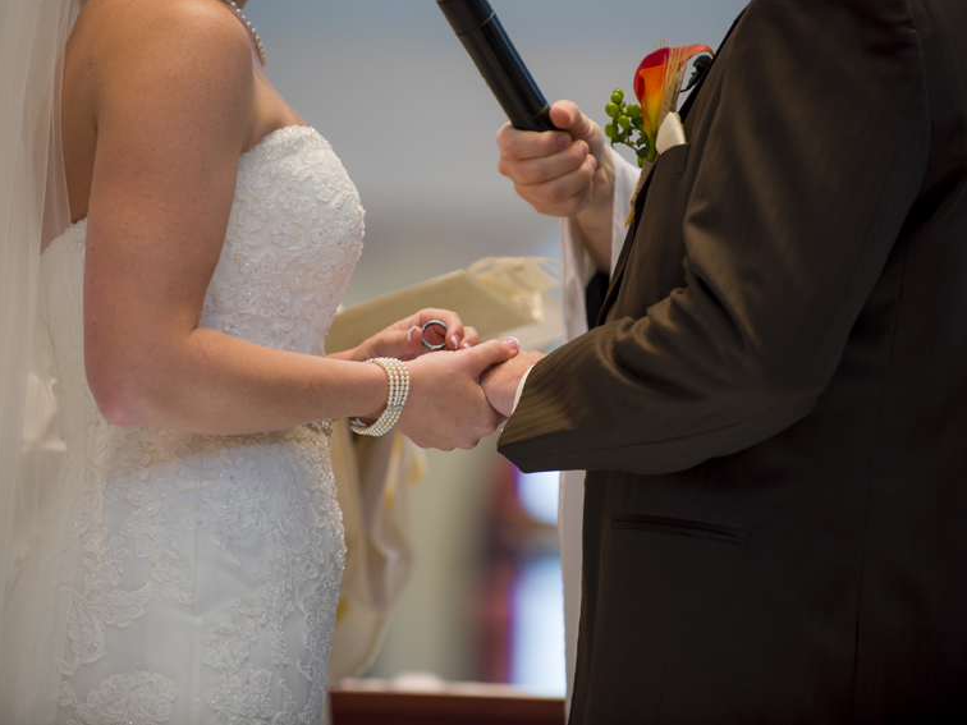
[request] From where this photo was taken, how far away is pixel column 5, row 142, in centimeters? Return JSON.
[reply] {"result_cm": 86.4}
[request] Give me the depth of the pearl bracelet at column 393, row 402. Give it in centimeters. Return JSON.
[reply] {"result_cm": 89.6}
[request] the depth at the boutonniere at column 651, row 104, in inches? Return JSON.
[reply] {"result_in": 37.9}
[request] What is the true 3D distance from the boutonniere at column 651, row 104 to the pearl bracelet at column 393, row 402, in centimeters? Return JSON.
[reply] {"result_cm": 31.8}
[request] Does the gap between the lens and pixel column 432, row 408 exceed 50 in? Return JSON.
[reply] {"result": false}
